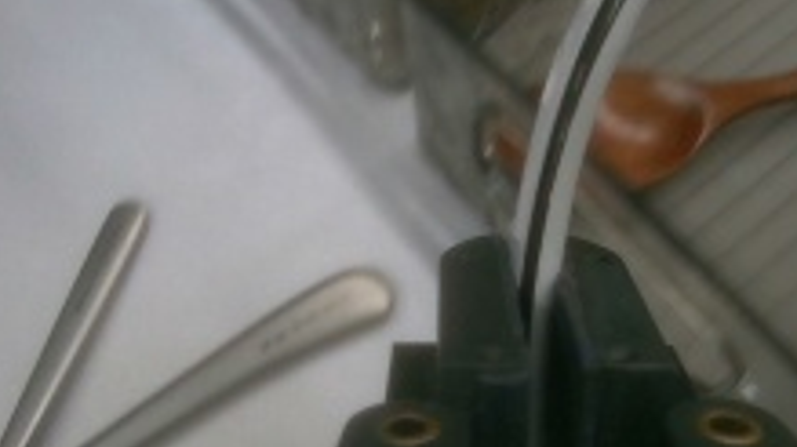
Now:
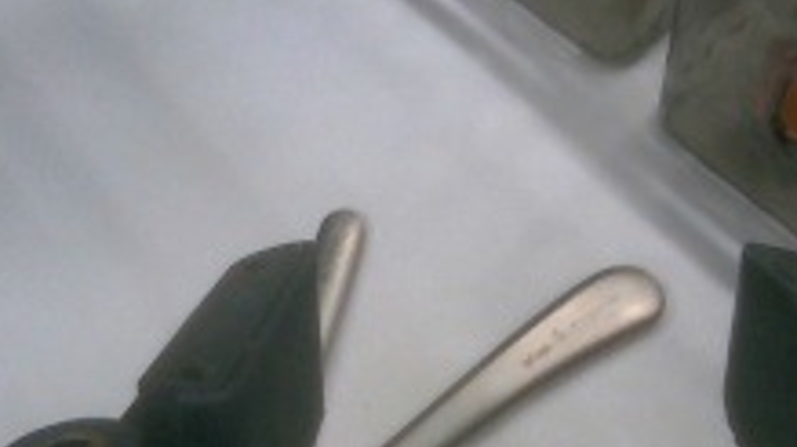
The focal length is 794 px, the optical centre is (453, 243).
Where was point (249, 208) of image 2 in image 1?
[46, 194]
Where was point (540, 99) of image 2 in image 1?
[321, 115]
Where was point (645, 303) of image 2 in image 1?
[377, 301]
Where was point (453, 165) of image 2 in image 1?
[235, 168]
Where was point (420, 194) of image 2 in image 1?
[201, 192]
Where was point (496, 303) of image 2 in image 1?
[251, 294]
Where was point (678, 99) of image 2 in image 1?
[421, 127]
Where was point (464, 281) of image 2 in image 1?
[226, 273]
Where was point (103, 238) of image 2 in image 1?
out of view
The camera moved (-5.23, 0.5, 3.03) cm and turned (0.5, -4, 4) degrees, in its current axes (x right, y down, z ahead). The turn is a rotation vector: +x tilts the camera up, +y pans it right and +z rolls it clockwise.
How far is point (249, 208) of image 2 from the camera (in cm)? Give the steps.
In image 1: (46, 194)
Lens distortion: small
Corrected for the turn = (46, 194) rotated by (-0.5, 4, -4) degrees = (112, 228)
Parallax in x = 112 - 249 = -137 px
Pixels from centre = 112 - 453 = -341 px
Depth = (focal length * move right - pixels from centre * move ahead) / parallax = (794 * (-5.23) - (-341) * 3.03) / (-137) = (-4152.62 - (-1033.23)) / (-137) = -3119.39 / (-137) = 22.8 cm
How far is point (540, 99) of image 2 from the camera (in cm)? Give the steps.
In image 1: (321, 115)
Lens distortion: small
Corrected for the turn = (321, 115) rotated by (-0.5, 4, -4) degrees = (369, 131)
Parallax in x = 369 - 540 = -171 px
Pixels from centre = 369 - 453 = -84 px
Depth = (focal length * move right - pixels from centre * move ahead) / parallax = (794 * (-5.23) - (-84) * 3.03) / (-171) = (-4152.62 - (-254.52)) / (-171) = -3898.1 / (-171) = 22.8 cm
